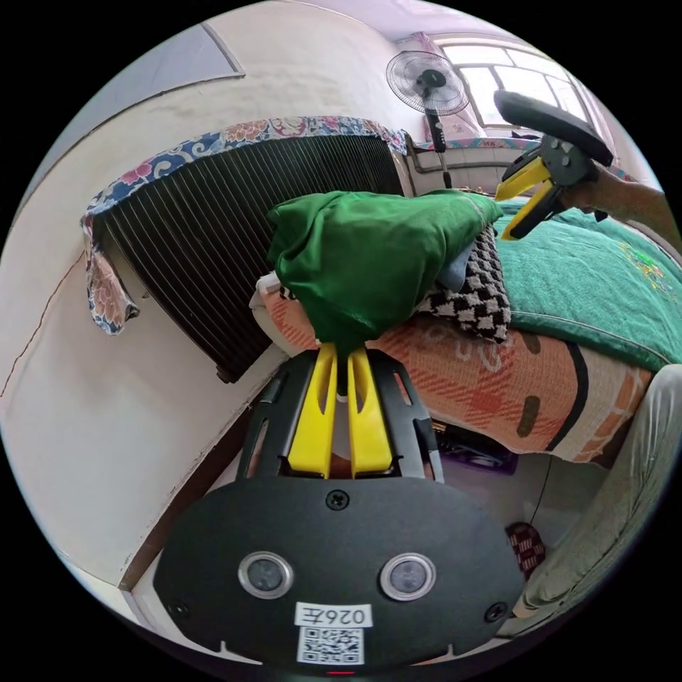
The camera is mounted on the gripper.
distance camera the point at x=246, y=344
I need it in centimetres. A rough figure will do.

~68 cm

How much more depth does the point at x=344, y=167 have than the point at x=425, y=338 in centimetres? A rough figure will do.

~43 cm

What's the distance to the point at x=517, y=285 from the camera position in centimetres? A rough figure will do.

~23 cm

